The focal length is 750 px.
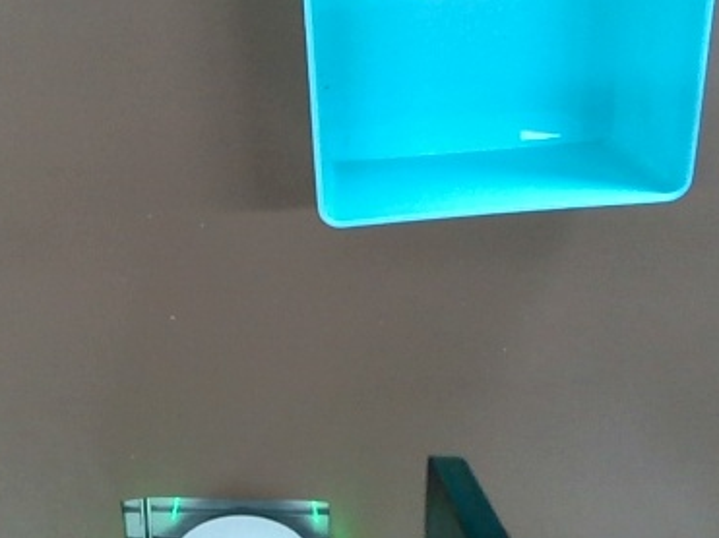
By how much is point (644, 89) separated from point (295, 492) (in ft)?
1.522

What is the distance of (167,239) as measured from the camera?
0.597m

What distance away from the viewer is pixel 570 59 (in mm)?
563

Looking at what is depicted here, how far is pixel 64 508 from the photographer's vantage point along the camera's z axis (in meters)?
0.712

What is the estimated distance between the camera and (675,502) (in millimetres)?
769

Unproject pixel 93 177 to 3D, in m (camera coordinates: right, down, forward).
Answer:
(-0.209, -0.072, 0.567)

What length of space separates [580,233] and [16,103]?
45.6 centimetres

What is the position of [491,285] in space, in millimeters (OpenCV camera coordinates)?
(107, 12, 644)

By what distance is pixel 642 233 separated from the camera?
2.085 feet

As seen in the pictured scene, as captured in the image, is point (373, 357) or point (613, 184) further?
point (373, 357)

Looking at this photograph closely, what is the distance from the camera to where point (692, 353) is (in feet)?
2.274

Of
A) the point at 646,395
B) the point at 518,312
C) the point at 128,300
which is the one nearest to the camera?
the point at 128,300

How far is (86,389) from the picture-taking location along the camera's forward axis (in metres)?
0.654

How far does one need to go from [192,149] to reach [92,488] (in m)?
0.354

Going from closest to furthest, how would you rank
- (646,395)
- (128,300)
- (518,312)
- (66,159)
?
1. (66,159)
2. (128,300)
3. (518,312)
4. (646,395)

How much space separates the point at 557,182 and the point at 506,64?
0.337 ft

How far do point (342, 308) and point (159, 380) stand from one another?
0.174 metres

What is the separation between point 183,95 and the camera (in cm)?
54.6

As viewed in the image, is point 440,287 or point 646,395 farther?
point 646,395

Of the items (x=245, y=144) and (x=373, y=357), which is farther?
(x=373, y=357)

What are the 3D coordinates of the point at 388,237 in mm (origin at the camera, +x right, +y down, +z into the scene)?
(22, -27, 615)

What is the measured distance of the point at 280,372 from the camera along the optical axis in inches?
26.15
